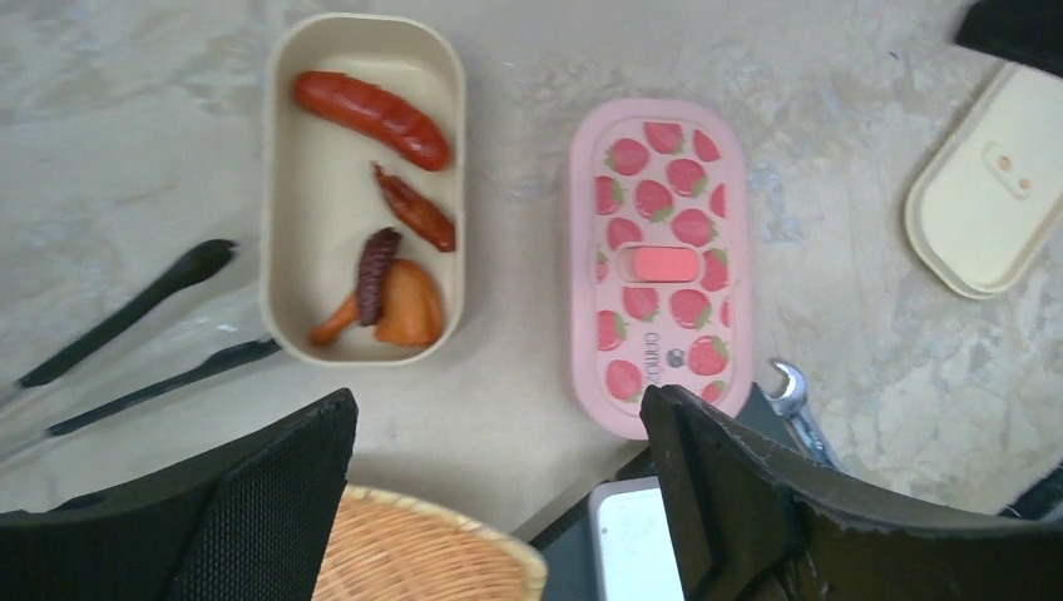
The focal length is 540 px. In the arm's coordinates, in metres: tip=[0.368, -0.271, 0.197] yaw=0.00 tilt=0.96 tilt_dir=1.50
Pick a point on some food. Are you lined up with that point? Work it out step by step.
Food: at (349, 100)
Going straight down, the gripper lands at: (494, 378)
Offset right in the picture ~ -0.084 m
Offset up in the picture ~ 0.152 m
Picture right, in the arm's axes = (cos(yaw), sin(yaw)) = (cos(0.00), sin(0.00)) = (1.000, 0.000)
Picture up, in the arm's axes = (-sin(yaw), cos(yaw)) = (0.000, 1.000)
Move = offset right * picture right + offset up * picture up = -0.084 * (1.000, 0.000) + 0.152 * (0.000, 1.000) = (-0.084, 0.152) m
New position = tip + move = (0.368, -0.271) + (-0.084, 0.152) = (0.284, -0.119) m
Distance to move = sqrt((-0.084)**2 + 0.152**2) = 0.174 m
Lined up (within 0.02 m)? 0.174 >= 0.02, so no
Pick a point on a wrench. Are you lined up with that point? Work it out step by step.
Wrench: at (791, 401)
Going straight down, the gripper lands at: (494, 378)
Offset right in the picture ~ 0.191 m
Offset up in the picture ~ -0.015 m
Picture right, in the arm's axes = (cos(yaw), sin(yaw)) = (cos(0.00), sin(0.00)) = (1.000, 0.000)
Picture up, in the arm's axes = (-sin(yaw), cos(yaw)) = (0.000, 1.000)
Move = offset right * picture right + offset up * picture up = 0.191 * (1.000, 0.000) + (-0.015) * (0.000, 1.000) = (0.191, -0.015) m
New position = tip + move = (0.368, -0.271) + (0.191, -0.015) = (0.559, -0.286) m
Distance to move = sqrt(0.191**2 + (-0.015)**2) = 0.192 m
Lined up (within 0.02 m)? 0.192 >= 0.02, so no
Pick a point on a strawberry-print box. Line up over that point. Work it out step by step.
Strawberry-print box: at (662, 326)
Going straight down, the gripper lands at: (494, 378)
Offset right in the picture ~ 0.088 m
Offset up in the picture ~ 0.029 m
Picture right, in the arm's axes = (cos(yaw), sin(yaw)) = (cos(0.00), sin(0.00)) = (1.000, 0.000)
Picture up, in the arm's axes = (-sin(yaw), cos(yaw)) = (0.000, 1.000)
Move = offset right * picture right + offset up * picture up = 0.088 * (1.000, 0.000) + 0.029 * (0.000, 1.000) = (0.088, 0.029) m
New position = tip + move = (0.368, -0.271) + (0.088, 0.029) = (0.456, -0.242) m
Distance to move = sqrt(0.088**2 + 0.029**2) = 0.093 m
Lined up to begin with (within 0.02 m)? 0.093 >= 0.02, so no
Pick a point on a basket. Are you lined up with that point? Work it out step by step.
Basket: at (411, 551)
Going straight down, the gripper lands at: (494, 378)
Offset right in the picture ~ -0.044 m
Offset up in the picture ~ -0.093 m
Picture right, in the arm's axes = (cos(yaw), sin(yaw)) = (cos(0.00), sin(0.00)) = (1.000, 0.000)
Picture up, in the arm's axes = (-sin(yaw), cos(yaw)) = (0.000, 1.000)
Move = offset right * picture right + offset up * picture up = -0.044 * (1.000, 0.000) + (-0.093) * (0.000, 1.000) = (-0.044, -0.093) m
New position = tip + move = (0.368, -0.271) + (-0.044, -0.093) = (0.324, -0.364) m
Distance to move = sqrt((-0.044)**2 + (-0.093)**2) = 0.103 m
Lined up (within 0.02 m)? 0.103 >= 0.02, so no
